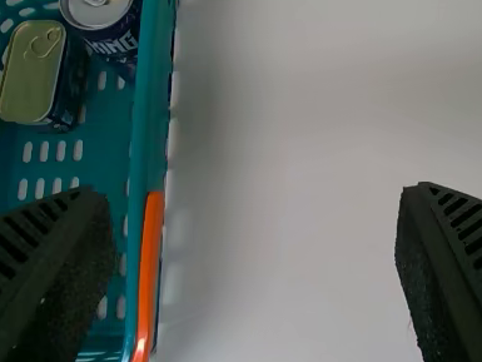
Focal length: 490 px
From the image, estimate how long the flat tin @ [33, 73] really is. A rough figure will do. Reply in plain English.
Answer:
101 millimeters or so.
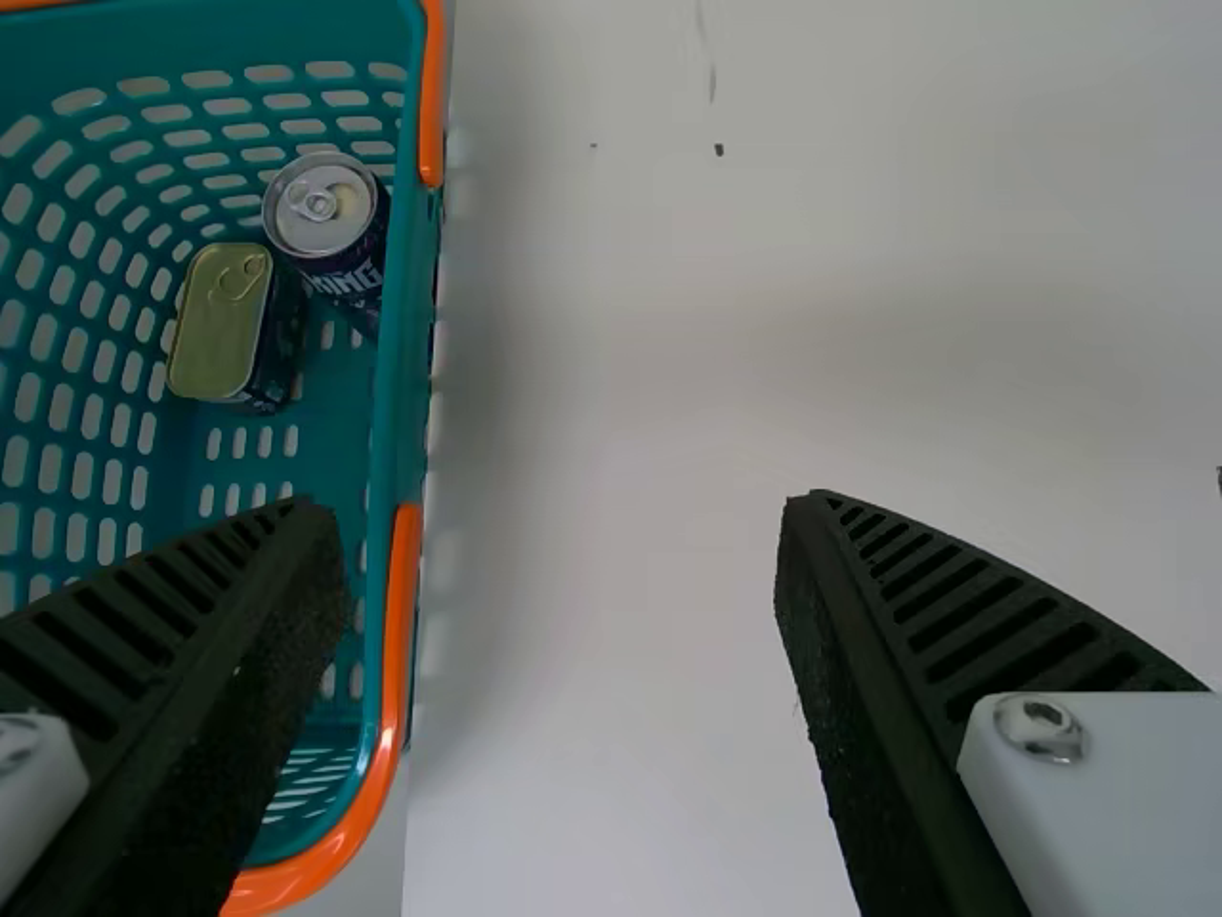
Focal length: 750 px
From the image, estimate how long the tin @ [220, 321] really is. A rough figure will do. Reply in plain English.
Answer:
102 millimeters or so.
